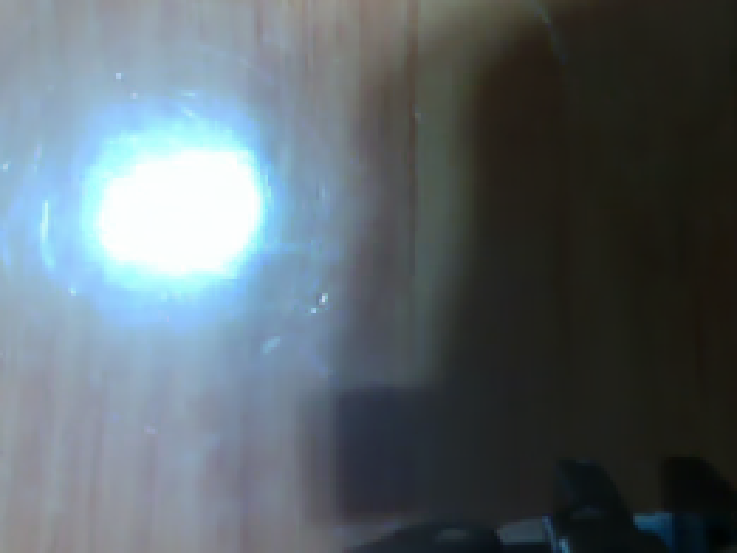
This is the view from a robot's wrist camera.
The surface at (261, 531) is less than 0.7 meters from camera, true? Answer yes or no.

Yes

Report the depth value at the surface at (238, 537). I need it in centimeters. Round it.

That's 29 centimeters.

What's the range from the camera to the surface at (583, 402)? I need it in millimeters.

I'd say 291 millimeters.

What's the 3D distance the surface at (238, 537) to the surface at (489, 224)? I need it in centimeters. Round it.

Around 9 centimeters.

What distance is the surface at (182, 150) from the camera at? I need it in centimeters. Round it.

It's roughly 28 centimeters from the lens.

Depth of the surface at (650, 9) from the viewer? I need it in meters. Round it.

Estimated at 0.29 meters.

